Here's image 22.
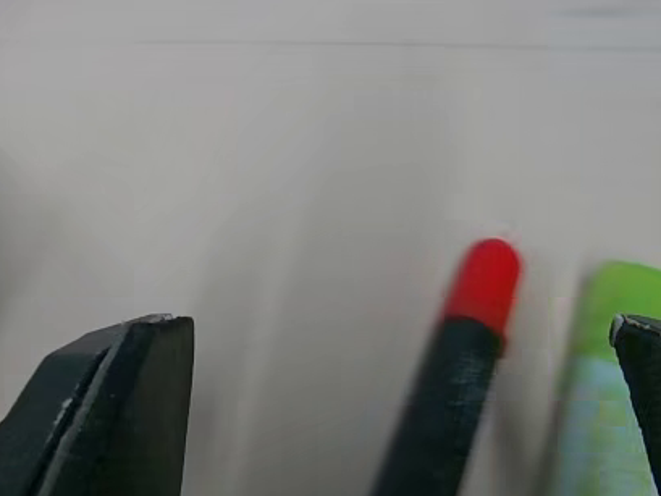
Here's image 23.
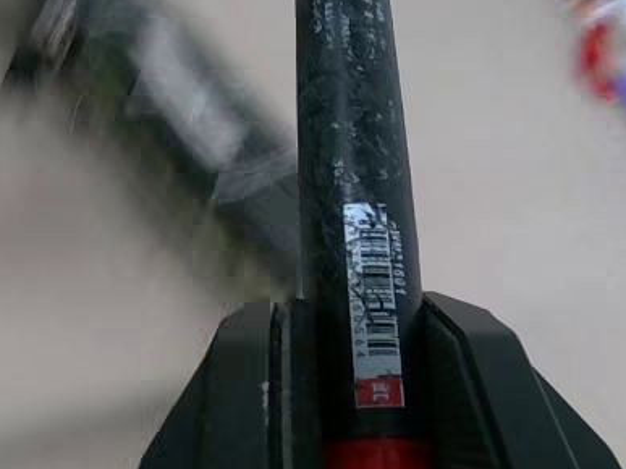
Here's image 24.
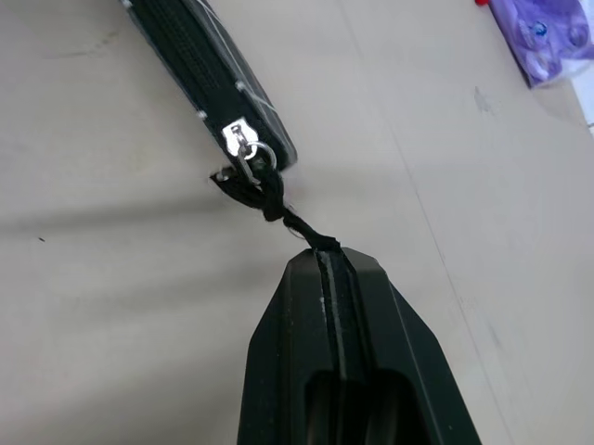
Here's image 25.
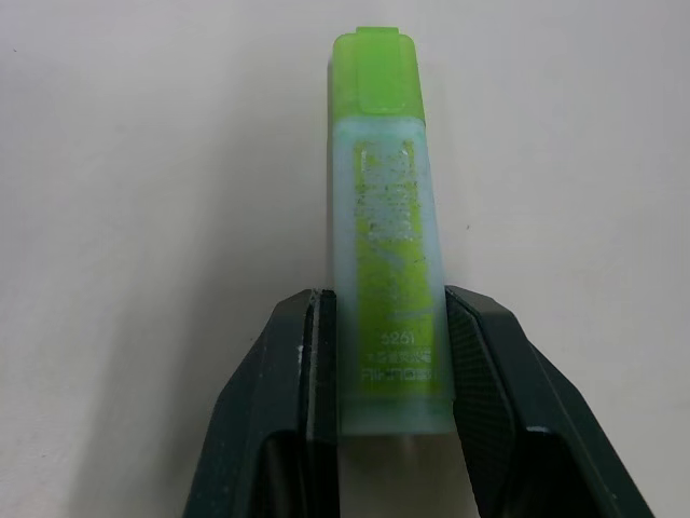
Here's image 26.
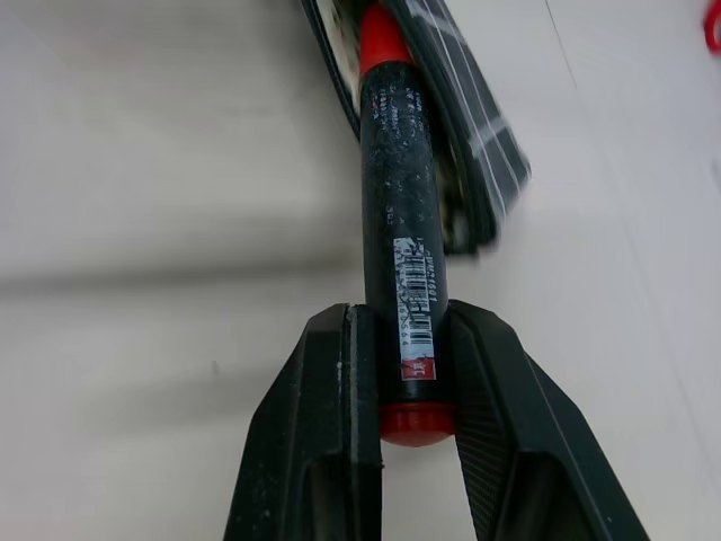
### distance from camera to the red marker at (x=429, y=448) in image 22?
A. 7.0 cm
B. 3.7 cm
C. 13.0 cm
C.

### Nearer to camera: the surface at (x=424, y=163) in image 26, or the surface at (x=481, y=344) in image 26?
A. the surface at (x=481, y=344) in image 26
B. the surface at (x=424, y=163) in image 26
A.

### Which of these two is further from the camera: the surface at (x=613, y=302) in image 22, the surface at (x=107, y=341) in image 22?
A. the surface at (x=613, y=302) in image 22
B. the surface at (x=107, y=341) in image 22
A.

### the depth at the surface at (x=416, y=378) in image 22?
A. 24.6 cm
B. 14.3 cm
B.

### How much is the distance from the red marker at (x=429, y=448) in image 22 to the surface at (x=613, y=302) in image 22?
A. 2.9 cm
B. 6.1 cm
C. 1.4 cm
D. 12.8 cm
B.

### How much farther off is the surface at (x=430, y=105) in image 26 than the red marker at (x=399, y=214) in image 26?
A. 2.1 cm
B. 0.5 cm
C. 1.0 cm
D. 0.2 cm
A.

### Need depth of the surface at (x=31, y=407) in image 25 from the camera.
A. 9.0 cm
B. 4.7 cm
A.

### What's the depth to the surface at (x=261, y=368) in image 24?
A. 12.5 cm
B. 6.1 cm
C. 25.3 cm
B.

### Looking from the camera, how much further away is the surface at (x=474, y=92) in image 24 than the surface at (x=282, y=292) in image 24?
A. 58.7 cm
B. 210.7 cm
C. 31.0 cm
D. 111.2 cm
C.

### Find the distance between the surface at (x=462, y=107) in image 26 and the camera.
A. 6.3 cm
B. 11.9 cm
B.

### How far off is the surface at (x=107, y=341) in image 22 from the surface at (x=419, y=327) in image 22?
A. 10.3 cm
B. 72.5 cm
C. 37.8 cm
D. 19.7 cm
A.

